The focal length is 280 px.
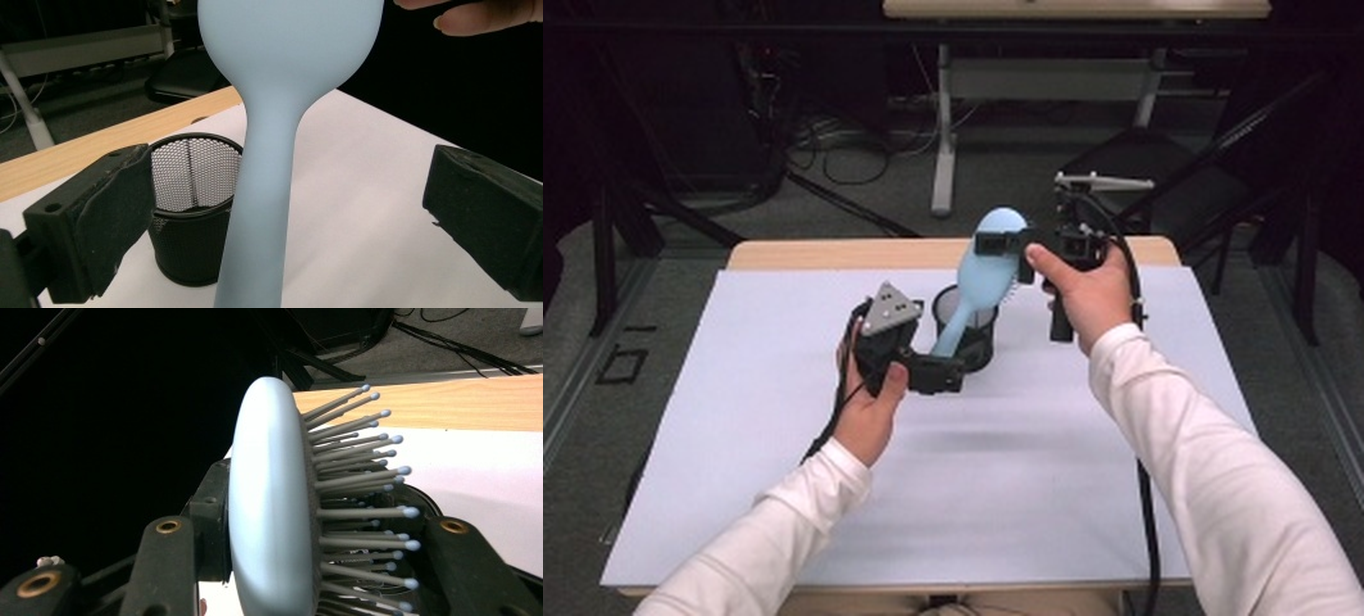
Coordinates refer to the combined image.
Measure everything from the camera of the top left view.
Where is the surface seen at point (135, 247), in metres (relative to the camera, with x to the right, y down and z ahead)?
(-0.128, 0.087, 0.259)

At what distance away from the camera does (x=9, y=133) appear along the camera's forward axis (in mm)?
1314

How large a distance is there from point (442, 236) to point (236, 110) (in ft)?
1.074

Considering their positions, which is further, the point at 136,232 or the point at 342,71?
the point at 342,71

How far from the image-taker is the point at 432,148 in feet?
1.393

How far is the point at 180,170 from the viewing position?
25.1 cm

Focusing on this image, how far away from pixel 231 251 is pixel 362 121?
0.404 metres

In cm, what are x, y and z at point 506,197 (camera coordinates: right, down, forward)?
(5.6, 1.0, 6.6)

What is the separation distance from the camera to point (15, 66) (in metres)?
1.216

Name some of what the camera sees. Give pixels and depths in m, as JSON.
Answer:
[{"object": "pale blue plastic hairbrush", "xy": [269, 148], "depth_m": 0.108}]

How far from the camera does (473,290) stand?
254mm

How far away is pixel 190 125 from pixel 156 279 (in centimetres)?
22.8

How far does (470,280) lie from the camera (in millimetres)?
262

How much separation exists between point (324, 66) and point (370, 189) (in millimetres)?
274

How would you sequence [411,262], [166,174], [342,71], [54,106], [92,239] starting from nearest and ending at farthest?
[92,239]
[342,71]
[166,174]
[411,262]
[54,106]

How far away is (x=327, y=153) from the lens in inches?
15.37

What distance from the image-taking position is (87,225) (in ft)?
0.198

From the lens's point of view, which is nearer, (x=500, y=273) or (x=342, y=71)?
(x=500, y=273)
